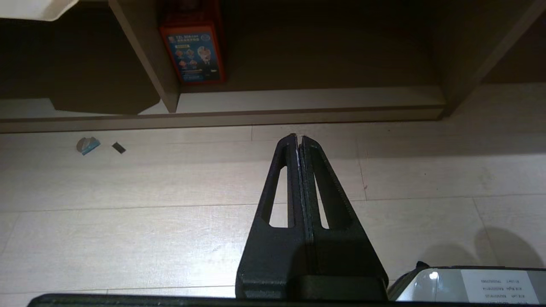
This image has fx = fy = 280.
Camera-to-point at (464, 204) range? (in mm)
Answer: Approximately 730 millimetres.
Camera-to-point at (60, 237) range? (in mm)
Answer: Approximately 698 millimetres.
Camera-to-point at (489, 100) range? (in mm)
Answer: Approximately 885 millimetres.
